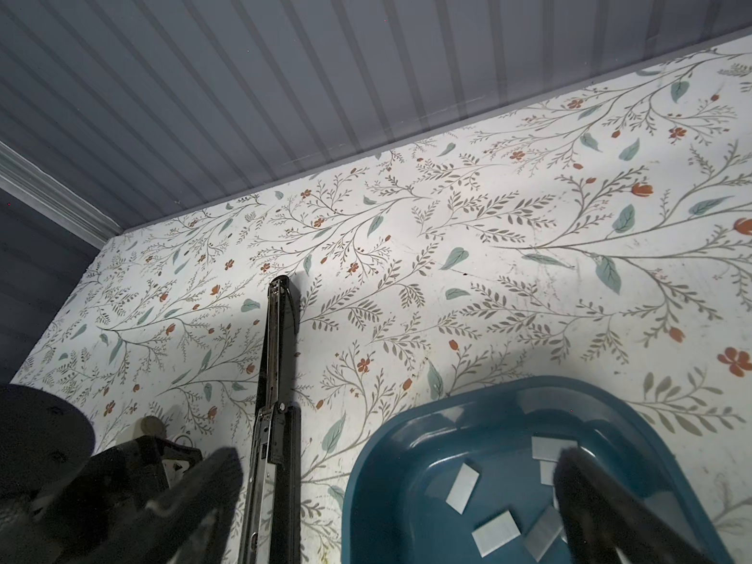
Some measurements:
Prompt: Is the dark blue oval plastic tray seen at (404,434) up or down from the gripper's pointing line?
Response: down

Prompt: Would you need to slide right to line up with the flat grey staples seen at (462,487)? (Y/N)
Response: Y

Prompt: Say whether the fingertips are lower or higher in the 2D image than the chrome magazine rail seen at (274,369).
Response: lower

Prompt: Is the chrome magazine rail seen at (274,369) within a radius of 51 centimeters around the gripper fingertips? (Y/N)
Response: Y

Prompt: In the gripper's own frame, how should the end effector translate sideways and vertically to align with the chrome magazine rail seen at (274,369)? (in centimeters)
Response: 11.3 centimeters left, 11.7 centimeters down

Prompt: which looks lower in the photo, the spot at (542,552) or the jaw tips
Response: the spot at (542,552)

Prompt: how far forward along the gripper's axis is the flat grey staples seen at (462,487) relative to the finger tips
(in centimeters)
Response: 7.2 centimeters

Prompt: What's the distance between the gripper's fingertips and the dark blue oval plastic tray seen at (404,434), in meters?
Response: 0.113 meters

